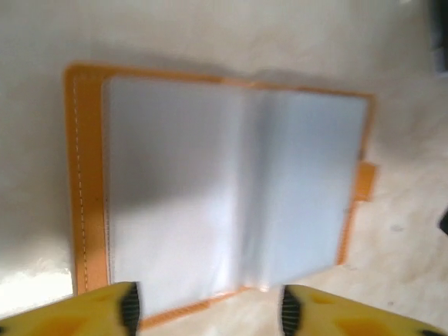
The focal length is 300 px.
Measured from the fingertips in the gripper frame, the grey pages near x=236, y=193 lies 0.4 in to the right, 0.5 in up and 1.9 in forward.
